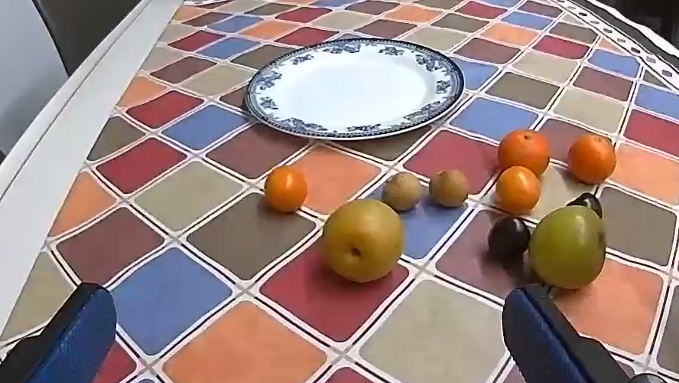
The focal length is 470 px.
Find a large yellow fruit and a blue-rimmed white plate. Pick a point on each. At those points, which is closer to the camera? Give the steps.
Large yellow fruit: pixel (362, 233), depth ~ 25.3 cm
Blue-rimmed white plate: pixel (350, 87), depth ~ 48.2 cm
Depths: 25.3 < 48.2
Closer to the camera: large yellow fruit
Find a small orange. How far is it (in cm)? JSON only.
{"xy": [592, 156], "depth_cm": 30.6}
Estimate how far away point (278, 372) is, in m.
0.229
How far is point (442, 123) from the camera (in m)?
0.412
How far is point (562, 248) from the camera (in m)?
0.228
